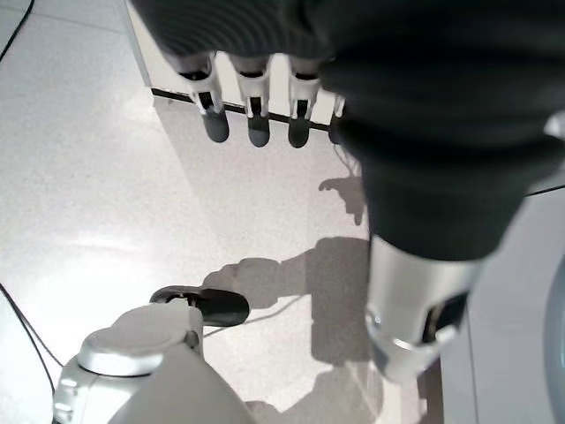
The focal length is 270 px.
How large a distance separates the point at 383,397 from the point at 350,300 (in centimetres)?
18.6

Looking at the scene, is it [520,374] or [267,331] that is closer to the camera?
[520,374]

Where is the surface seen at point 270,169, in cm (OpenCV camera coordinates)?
(-1.9, -14.5, 59.4)

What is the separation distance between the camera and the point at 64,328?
1.492ft

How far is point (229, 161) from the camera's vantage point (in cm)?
58.3

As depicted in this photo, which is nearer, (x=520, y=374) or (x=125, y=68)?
(x=520, y=374)

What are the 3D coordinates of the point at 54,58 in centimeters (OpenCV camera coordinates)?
(-48.4, -37.8, 58.3)

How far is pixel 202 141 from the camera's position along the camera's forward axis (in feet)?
1.92

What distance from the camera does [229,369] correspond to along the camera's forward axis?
480 millimetres

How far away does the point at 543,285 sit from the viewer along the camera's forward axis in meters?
0.34

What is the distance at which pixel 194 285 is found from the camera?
1.659ft

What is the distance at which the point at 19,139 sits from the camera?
20.80 inches

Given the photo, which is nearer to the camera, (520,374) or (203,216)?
(520,374)

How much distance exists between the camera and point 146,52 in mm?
463

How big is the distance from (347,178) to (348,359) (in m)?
0.38

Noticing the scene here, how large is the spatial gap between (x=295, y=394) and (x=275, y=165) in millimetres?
455

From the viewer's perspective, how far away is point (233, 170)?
0.58 metres

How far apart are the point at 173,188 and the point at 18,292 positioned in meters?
0.31

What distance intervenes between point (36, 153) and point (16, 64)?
0.22 metres

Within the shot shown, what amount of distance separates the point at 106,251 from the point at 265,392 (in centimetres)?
38.3

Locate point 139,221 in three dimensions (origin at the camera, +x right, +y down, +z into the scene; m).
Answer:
(-0.268, -0.026, 0.519)
